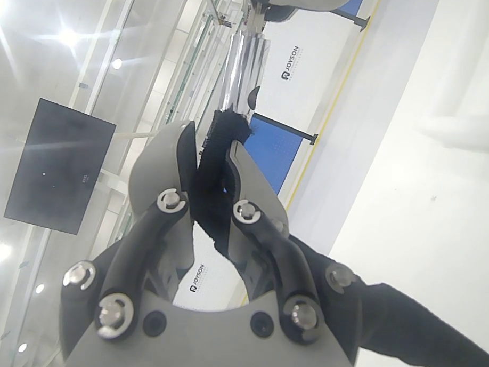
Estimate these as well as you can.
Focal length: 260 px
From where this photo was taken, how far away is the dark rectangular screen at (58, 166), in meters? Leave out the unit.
3.063
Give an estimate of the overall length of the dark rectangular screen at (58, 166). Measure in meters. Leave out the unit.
1.487
